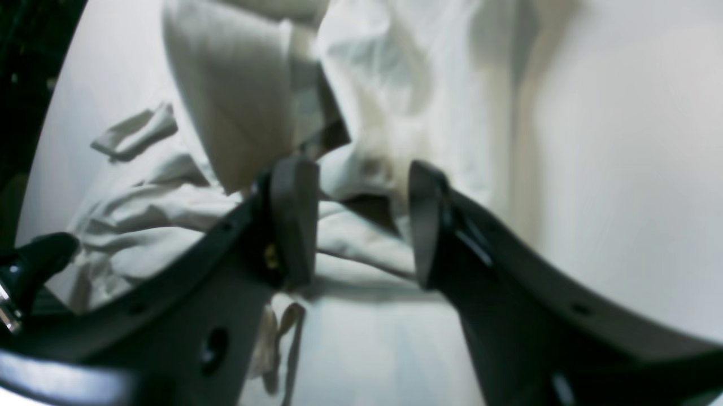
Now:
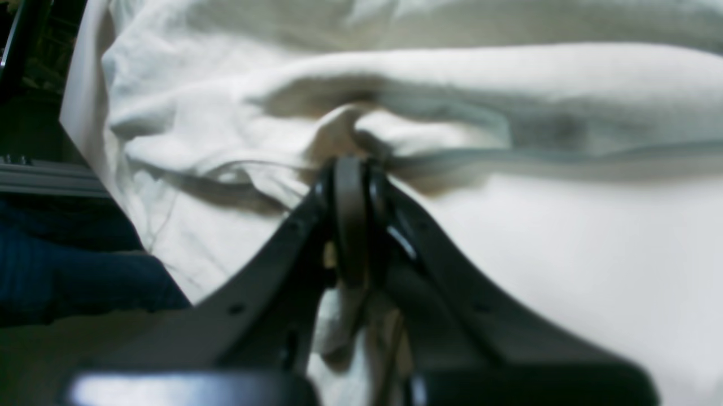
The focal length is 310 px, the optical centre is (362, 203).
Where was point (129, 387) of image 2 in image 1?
on the gripper
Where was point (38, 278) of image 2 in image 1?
out of view
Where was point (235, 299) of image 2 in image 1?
on the gripper
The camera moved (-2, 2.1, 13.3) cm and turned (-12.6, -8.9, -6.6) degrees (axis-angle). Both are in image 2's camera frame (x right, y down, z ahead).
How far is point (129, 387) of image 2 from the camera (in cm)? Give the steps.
In image 1: it moves with the camera, so can't triangulate
Depth by eye: about 3.7 cm
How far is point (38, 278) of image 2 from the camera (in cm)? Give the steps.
In image 1: out of view, so can't triangulate
Depth by eye: about 64.5 cm
